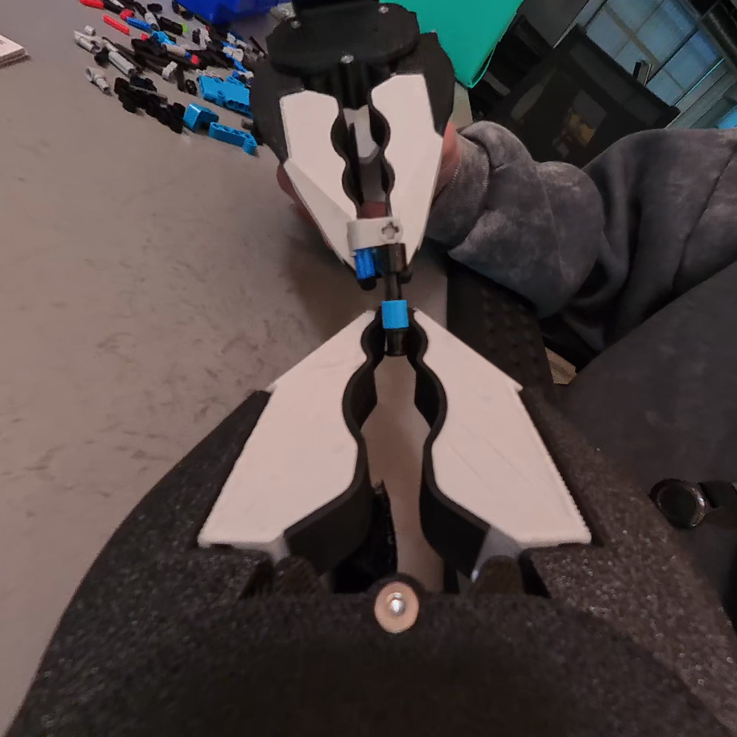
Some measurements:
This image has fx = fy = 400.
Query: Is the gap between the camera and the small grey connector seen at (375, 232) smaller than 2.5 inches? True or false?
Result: False
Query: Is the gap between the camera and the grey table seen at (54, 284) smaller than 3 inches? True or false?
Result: False
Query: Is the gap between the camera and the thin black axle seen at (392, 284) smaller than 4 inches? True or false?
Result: False
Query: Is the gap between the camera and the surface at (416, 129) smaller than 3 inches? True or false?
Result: False
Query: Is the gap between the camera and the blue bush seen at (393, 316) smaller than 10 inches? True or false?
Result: True
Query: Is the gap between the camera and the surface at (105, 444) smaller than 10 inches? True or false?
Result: True
